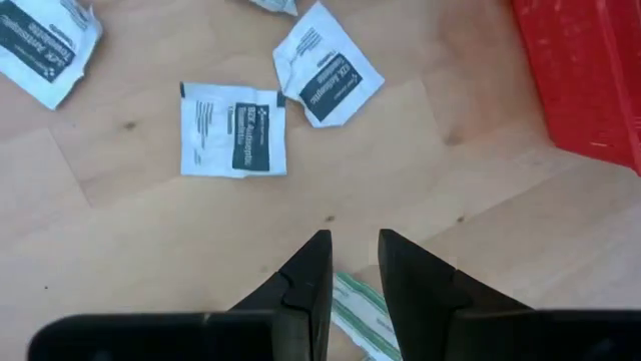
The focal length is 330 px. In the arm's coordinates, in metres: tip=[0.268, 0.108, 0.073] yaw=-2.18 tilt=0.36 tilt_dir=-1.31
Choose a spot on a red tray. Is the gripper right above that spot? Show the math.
Red tray: pixel (586, 80)
Where the gripper would land: (309, 206)
Gap right in the picture: about 0.138 m
Gap up in the picture: about 0.067 m
Picture right, in the arm's axes = (cos(yaw), sin(yaw)) = (cos(-2.18), sin(-2.18)) = (-0.572, -0.820)
Picture up, in the arm's axes = (-sin(yaw), cos(yaw)) = (0.820, -0.572)
Move = gap right * picture right + gap up * picture up = 0.138 * (-0.572, -0.820) + 0.067 * (0.820, -0.572) = (-0.024, -0.151) m
New position = tip + move = (0.268, 0.108) + (-0.024, -0.151) = (0.244, -0.043) m
Length of the move = sqrt((-0.024)^2 + (-0.151)^2) = 0.153 m
Lined up (within 0.02 m)? 0.153 >= 0.02, so no
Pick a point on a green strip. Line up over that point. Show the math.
Green strip: pixel (363, 319)
Where the gripper would land: (309, 206)
Gap right in the picture: about 0.030 m
Gap up in the picture: about -0.068 m
Picture right, in the arm's axes = (cos(yaw), sin(yaw)) = (cos(-2.18), sin(-2.18)) = (-0.572, -0.820)
Picture up, in the arm's axes = (-sin(yaw), cos(yaw)) = (0.820, -0.572)
Move = gap right * picture right + gap up * picture up = 0.030 * (-0.572, -0.820) + (-0.068) * (0.820, -0.572) = (-0.073, 0.014) m
New position = tip + move = (0.268, 0.108) + (-0.073, 0.014) = (0.195, 0.122) m
Length of the move = sqrt((-0.073)^2 + 0.014^2) = 0.074 m
Already lined up (within 0.02 m)? 0.074 >= 0.02, so no
